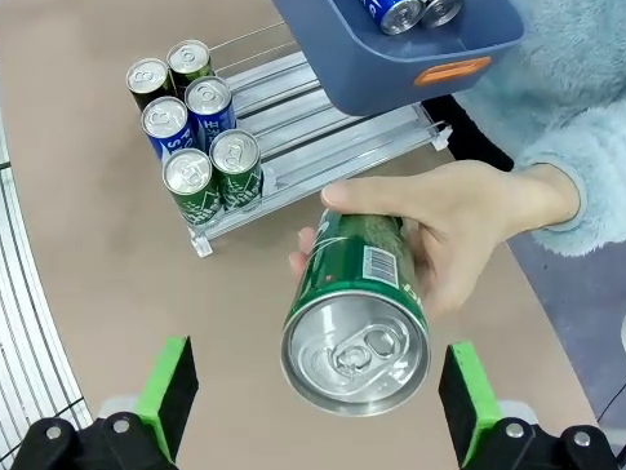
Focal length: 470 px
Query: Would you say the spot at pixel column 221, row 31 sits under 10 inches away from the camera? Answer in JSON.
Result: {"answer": false}
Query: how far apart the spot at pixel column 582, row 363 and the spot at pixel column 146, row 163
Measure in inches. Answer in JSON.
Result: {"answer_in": 64.0}
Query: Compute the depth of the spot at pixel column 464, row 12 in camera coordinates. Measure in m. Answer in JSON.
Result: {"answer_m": 0.435}
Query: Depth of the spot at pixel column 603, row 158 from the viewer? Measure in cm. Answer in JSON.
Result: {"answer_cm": 30.8}
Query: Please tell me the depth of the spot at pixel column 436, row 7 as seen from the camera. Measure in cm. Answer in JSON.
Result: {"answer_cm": 42.2}
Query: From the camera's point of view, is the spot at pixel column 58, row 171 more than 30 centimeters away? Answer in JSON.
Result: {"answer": true}
